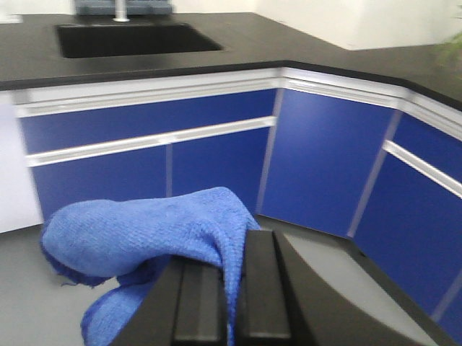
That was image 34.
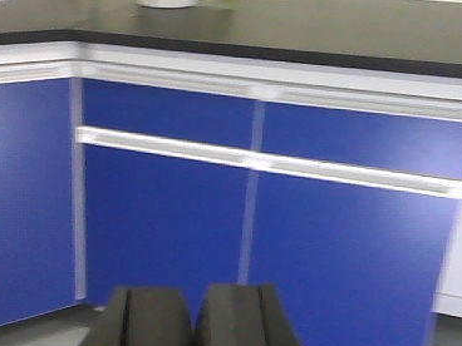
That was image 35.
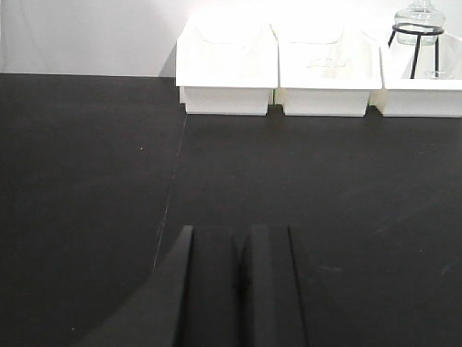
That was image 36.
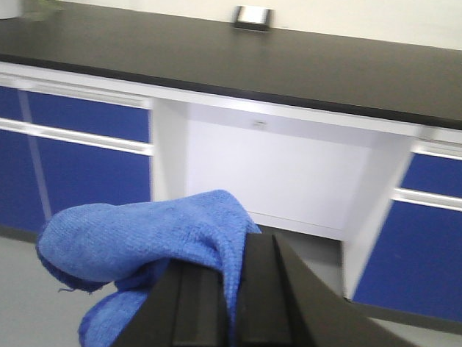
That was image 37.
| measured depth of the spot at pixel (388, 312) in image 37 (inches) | 51.0 |
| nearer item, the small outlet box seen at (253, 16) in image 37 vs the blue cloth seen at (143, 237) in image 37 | blue cloth |
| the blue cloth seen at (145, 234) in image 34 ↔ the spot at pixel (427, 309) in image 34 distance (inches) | 53.6 |
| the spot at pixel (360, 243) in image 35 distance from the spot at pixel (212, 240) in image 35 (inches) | 12.1 |
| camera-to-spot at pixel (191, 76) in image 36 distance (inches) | 26.3 |
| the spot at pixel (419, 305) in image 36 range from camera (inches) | 14.0 |
